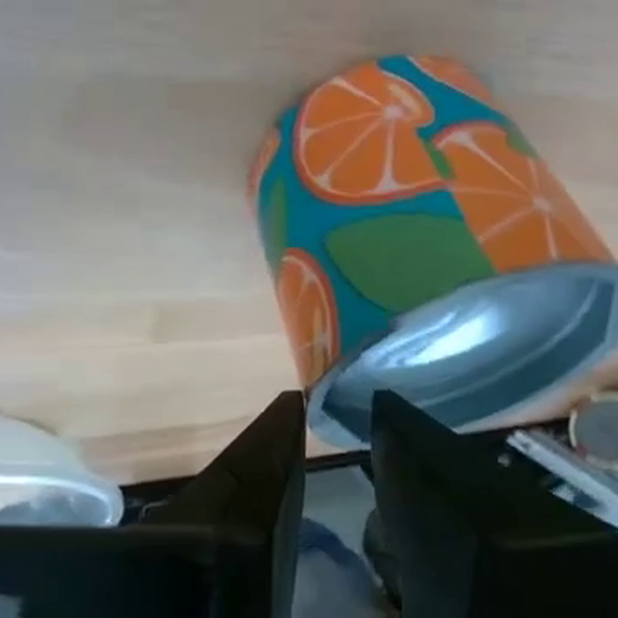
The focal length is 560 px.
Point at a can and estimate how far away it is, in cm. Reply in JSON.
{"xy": [459, 297], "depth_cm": 8.5}
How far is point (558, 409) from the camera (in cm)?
49.5
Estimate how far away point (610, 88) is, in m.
0.134
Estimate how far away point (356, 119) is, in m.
0.105
